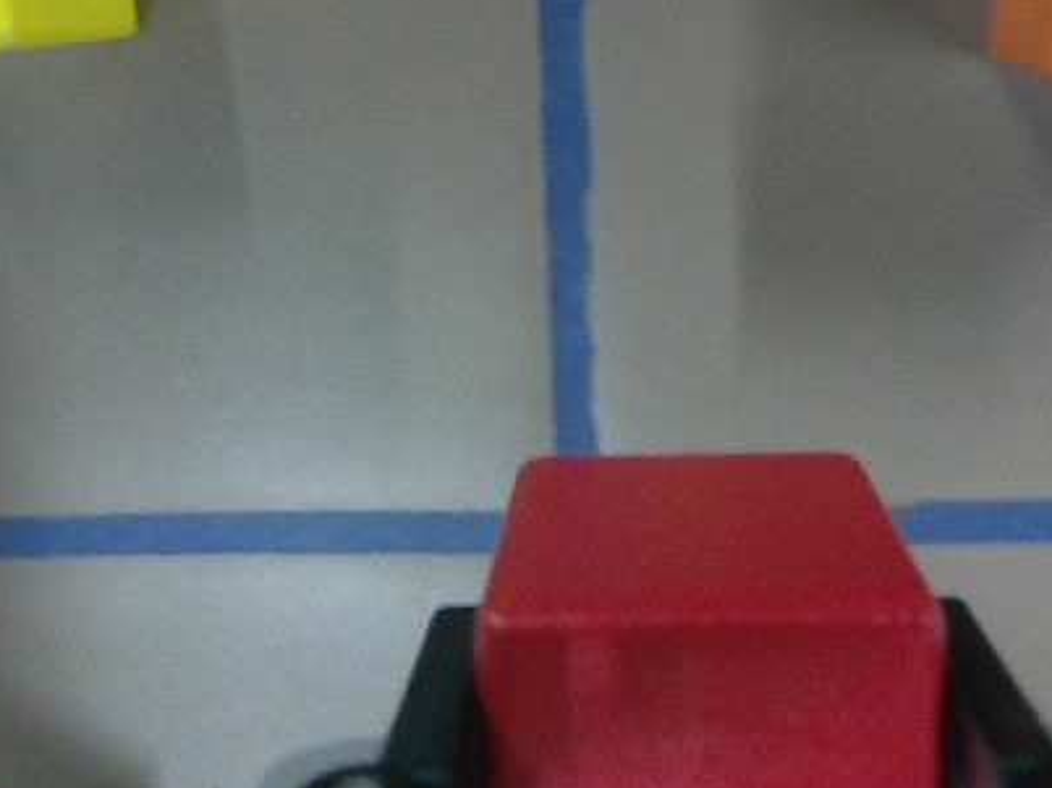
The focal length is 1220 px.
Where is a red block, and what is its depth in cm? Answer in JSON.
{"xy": [713, 629], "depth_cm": 12.8}
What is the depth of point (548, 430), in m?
0.26
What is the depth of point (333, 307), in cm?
25.7
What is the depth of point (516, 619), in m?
0.13
